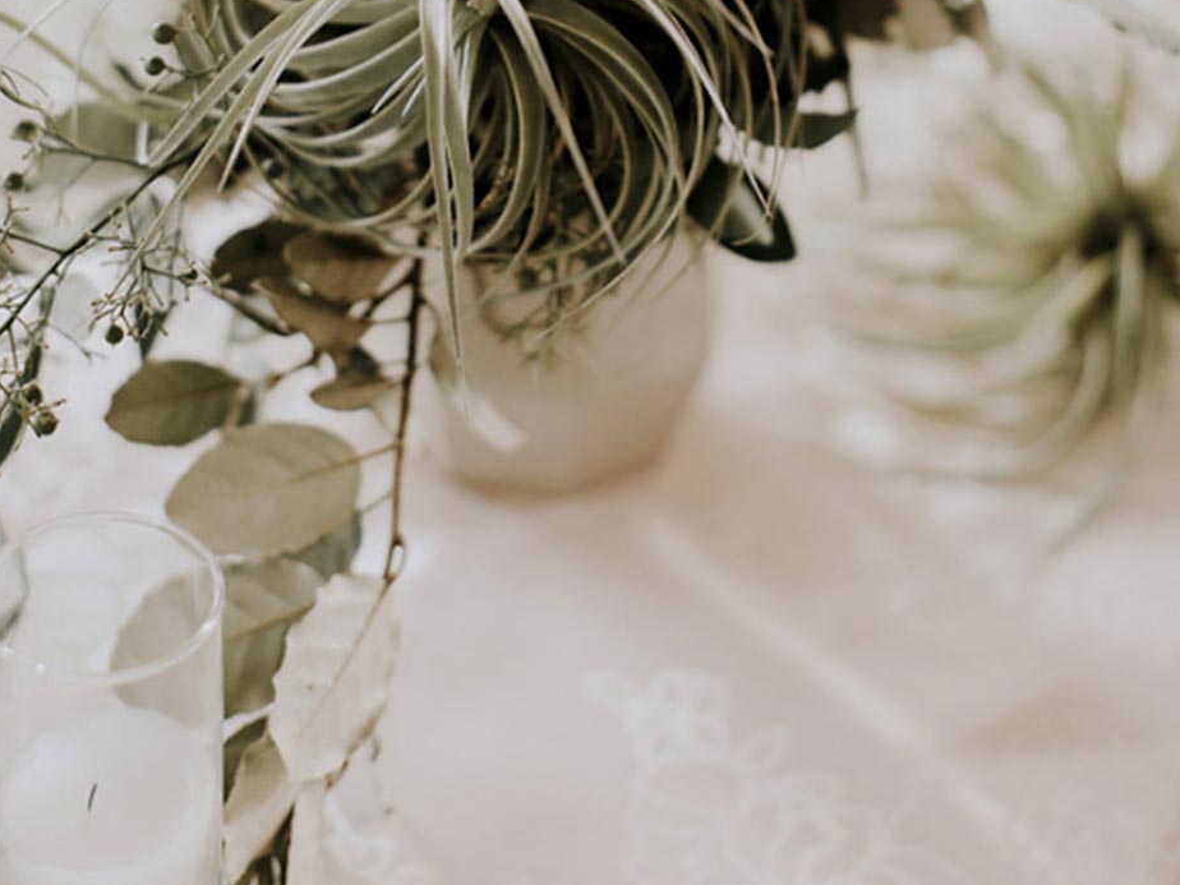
Planning a pinch grasp: is the white ceramic vase narrower than the 20 cm finger gap?
A: Yes
B: No
A
Please report the distance between the lens and the white ceramic vase.
A: 53.7 cm
B: 30.0 cm
C: 96.2 cm
C
How far does the eucalyptus leaf at x=333, y=678 sit from the white ceramic vase at x=576, y=386?
A: 17.0 cm
B: 29.0 cm
A
